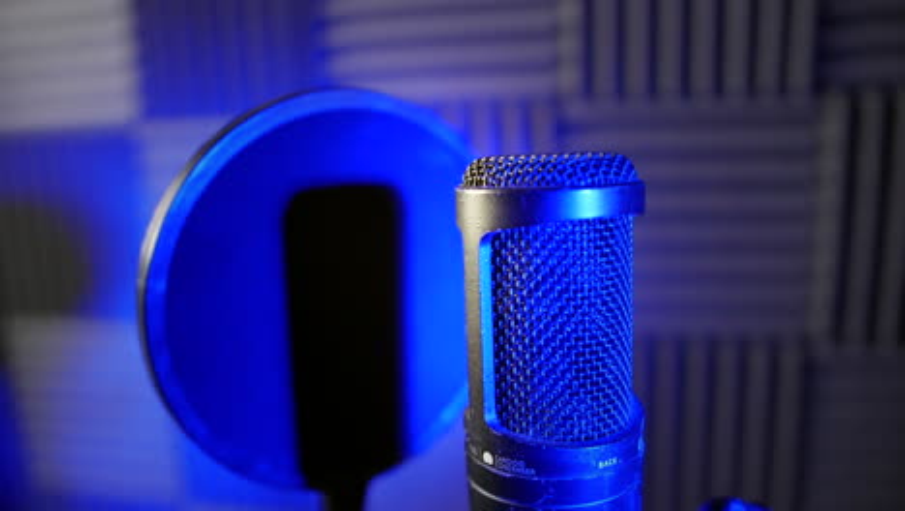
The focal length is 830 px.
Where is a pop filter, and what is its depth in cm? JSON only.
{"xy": [310, 291], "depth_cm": 31.7}
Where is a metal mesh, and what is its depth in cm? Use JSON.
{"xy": [561, 304], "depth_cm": 23.6}
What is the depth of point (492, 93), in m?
0.395
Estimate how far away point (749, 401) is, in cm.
39.6
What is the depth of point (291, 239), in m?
0.308
